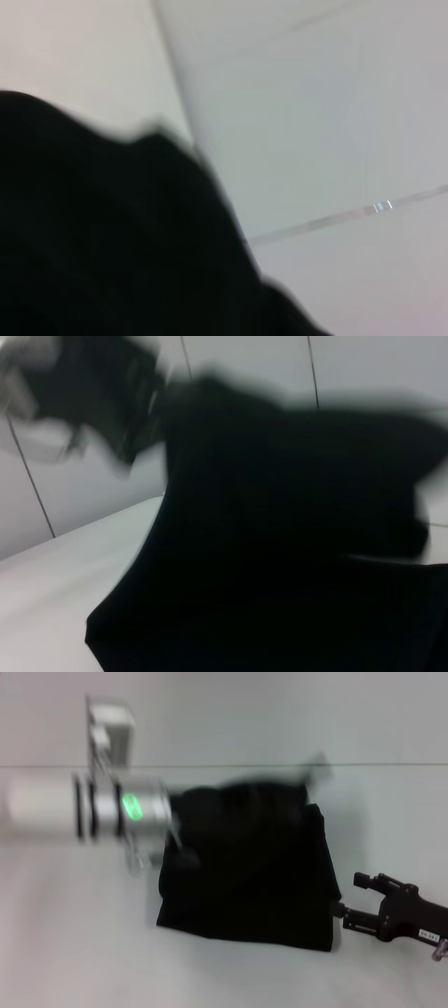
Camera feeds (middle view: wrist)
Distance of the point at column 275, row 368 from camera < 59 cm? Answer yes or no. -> No
